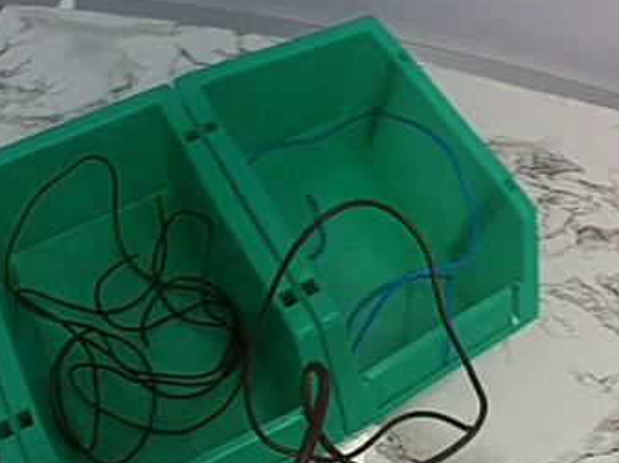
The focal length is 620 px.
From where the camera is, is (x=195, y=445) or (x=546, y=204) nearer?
(x=195, y=445)

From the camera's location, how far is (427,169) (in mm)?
330

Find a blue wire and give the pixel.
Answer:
(395,285)

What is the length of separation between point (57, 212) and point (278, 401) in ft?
0.490

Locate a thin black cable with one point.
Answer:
[311,386]

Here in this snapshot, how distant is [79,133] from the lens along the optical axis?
10.62 inches

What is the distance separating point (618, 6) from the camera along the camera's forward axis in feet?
1.274

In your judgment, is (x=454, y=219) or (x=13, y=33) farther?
(x=13, y=33)

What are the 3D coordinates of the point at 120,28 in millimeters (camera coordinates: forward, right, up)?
(410, -133, 144)

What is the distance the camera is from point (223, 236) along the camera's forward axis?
0.270m

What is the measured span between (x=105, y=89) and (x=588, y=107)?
1.139ft

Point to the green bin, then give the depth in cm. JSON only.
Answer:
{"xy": [236, 103], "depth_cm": 31.8}

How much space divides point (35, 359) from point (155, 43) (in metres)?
0.241

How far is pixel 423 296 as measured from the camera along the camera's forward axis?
13.28 inches

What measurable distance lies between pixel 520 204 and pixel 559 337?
0.103 meters

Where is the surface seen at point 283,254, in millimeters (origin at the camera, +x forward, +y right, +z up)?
(251, -10, -9)

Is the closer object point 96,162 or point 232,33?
point 96,162

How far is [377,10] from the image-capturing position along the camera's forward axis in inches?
17.02

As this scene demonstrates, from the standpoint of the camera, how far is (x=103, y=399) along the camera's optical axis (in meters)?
0.287

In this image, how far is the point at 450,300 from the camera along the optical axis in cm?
33.7
